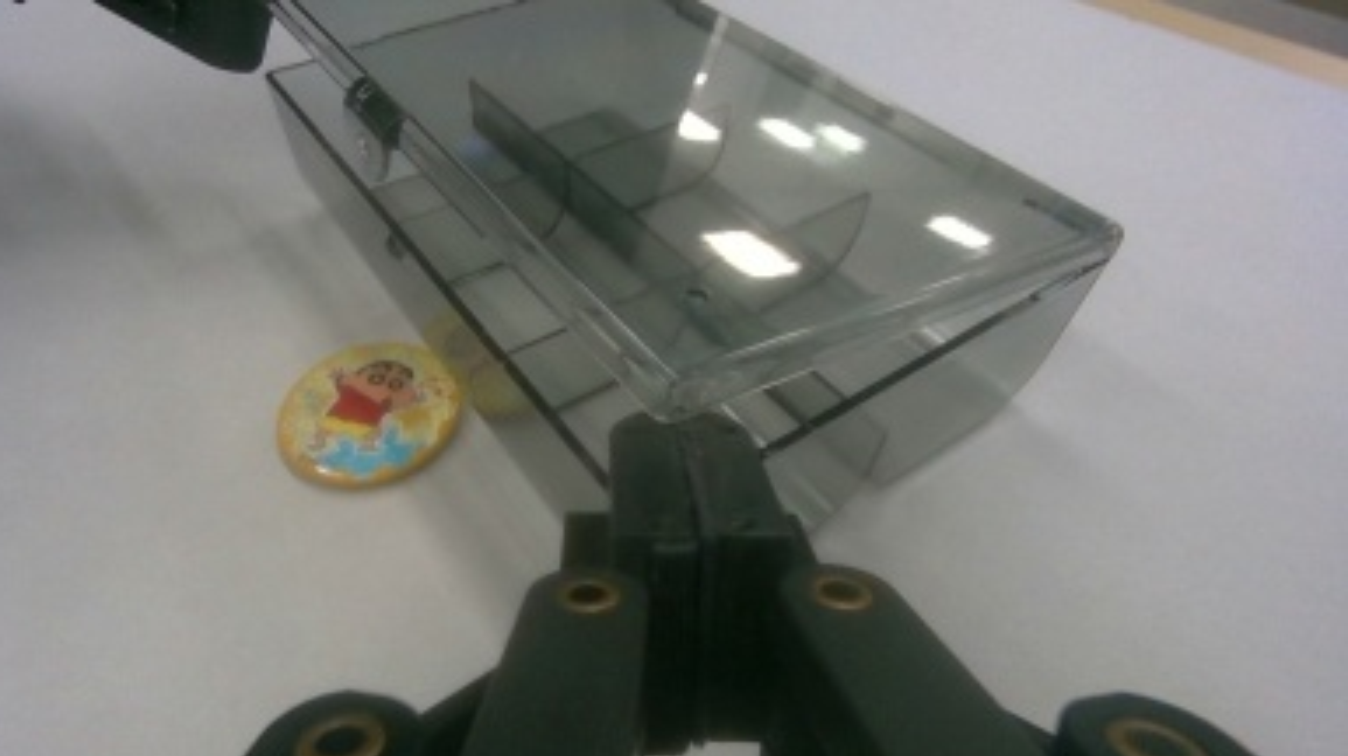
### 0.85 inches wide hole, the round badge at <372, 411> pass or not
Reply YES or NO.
NO

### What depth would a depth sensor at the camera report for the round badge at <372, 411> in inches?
7 inches

